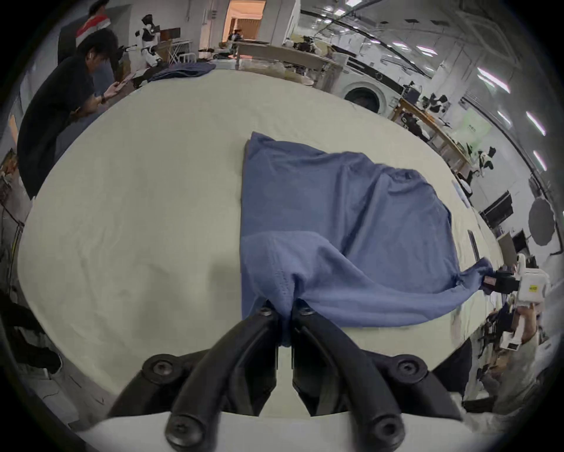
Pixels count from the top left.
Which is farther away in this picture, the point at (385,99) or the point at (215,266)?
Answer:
point at (385,99)
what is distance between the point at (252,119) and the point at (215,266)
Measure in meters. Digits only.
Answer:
0.338
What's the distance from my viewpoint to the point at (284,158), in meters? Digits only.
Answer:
0.294
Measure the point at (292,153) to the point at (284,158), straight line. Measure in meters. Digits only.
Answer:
0.024
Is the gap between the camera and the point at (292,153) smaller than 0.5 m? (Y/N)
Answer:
Y
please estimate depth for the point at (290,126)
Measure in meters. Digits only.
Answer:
0.369
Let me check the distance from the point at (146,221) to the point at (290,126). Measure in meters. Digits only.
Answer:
0.370
